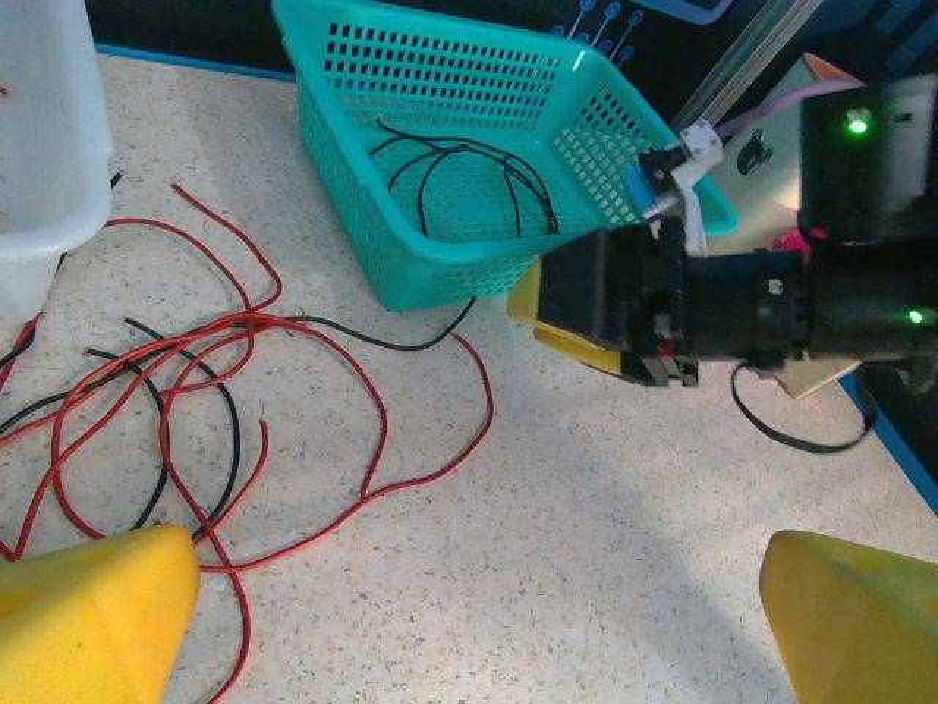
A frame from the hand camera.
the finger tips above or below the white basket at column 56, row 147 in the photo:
Below.
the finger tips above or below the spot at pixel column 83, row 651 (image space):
Above.
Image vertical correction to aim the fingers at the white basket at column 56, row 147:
Up.
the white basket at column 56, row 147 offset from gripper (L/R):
Left: 21.4 centimeters.
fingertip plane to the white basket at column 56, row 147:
22.9 centimeters.
